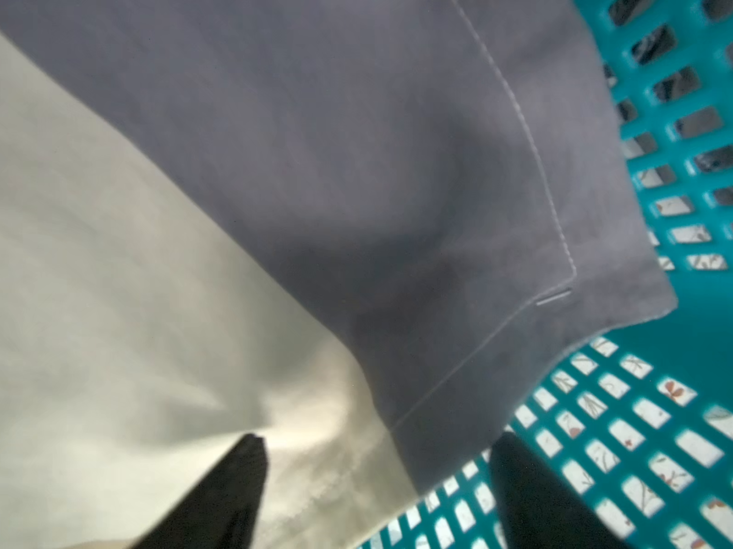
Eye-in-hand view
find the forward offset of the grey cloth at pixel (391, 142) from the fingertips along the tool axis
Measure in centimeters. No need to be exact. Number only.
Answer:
3
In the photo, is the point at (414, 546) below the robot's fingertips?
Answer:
yes
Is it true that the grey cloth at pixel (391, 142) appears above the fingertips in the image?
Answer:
yes
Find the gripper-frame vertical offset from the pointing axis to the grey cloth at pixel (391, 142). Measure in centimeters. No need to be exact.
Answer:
up 8
